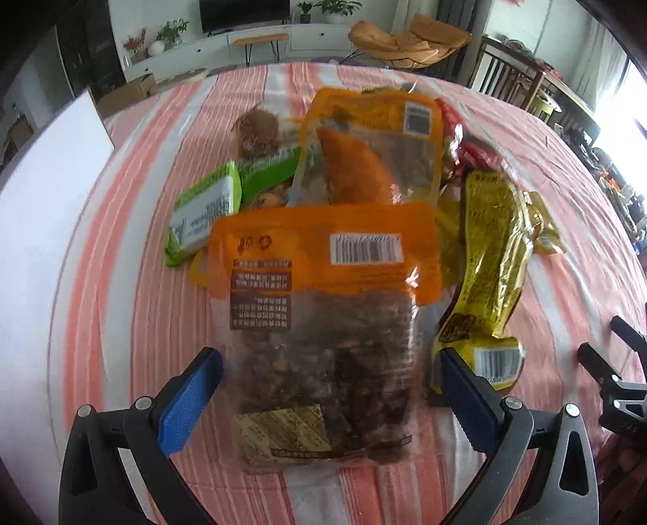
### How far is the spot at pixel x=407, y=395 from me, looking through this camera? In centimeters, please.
8.8cm

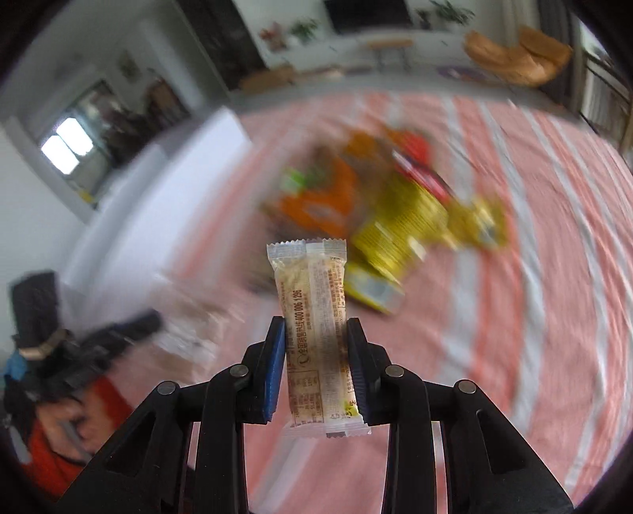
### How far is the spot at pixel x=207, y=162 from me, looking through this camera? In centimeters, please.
39.1cm

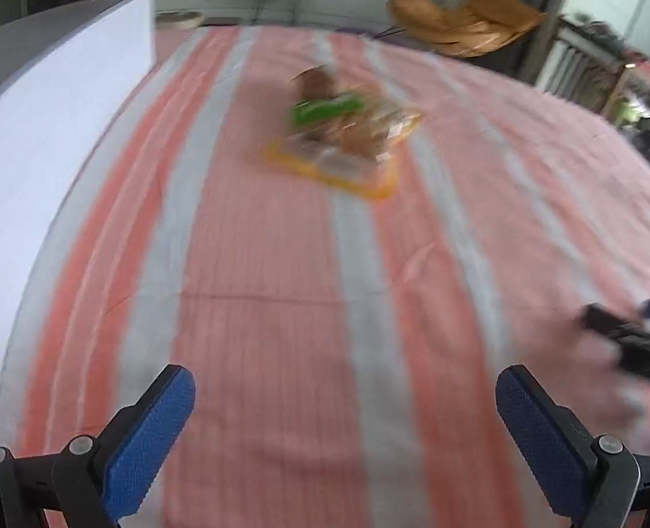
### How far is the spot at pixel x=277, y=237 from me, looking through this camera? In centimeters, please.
22.0cm

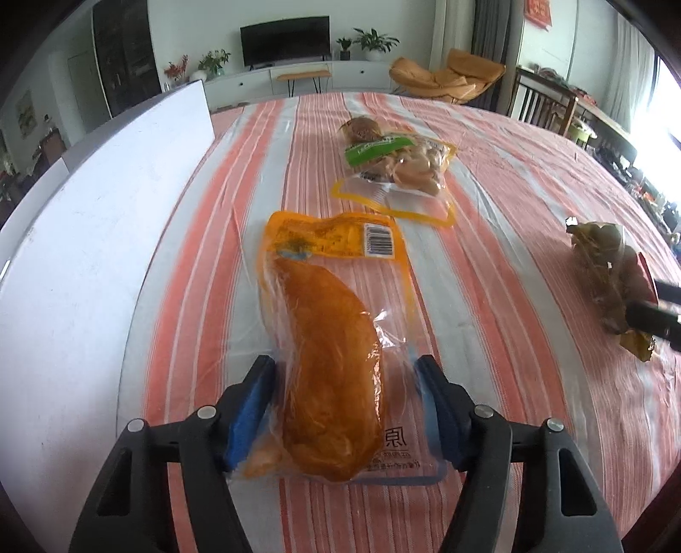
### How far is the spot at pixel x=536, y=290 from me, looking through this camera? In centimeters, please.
15.1cm

